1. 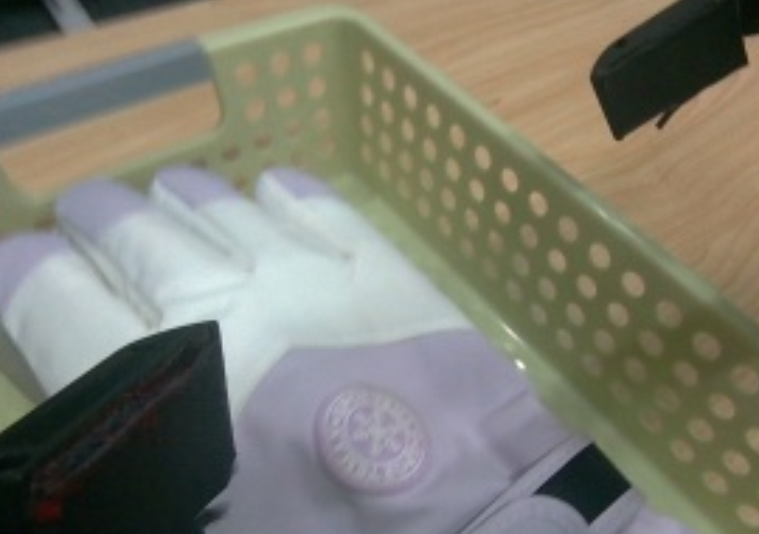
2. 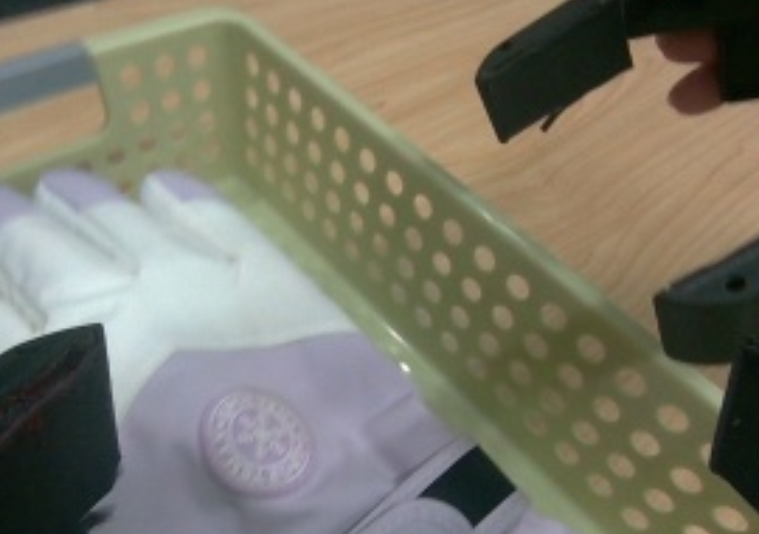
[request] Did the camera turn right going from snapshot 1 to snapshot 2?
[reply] yes
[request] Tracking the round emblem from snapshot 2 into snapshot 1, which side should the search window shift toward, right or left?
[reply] right
